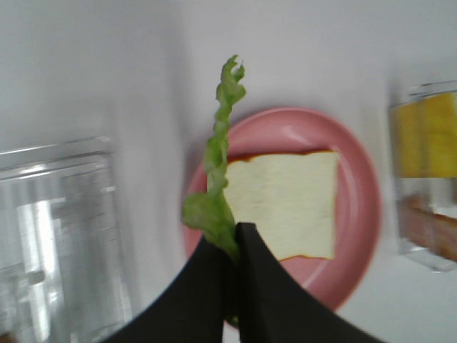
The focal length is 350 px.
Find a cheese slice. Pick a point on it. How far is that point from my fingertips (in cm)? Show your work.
Where the fingertips would meet: at (226, 248), depth ≈ 12.1 cm
Cheese slice: at (283, 193), depth ≈ 32.8 cm
Forward = object depth - fingertip depth = 32.8 - 12.1 = 20.7 cm
Right of the fingertips ≈ 5.2 cm
Down from the fingertips ≈ 0.3 cm
Distance = sqrt(forward^2 + right^2 + down^2) = sqrt(20.7^2 + 5.2^2 + 0.3^2) = 21.3 cm
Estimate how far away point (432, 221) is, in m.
0.36
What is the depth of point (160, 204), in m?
0.32
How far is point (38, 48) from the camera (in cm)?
28.5
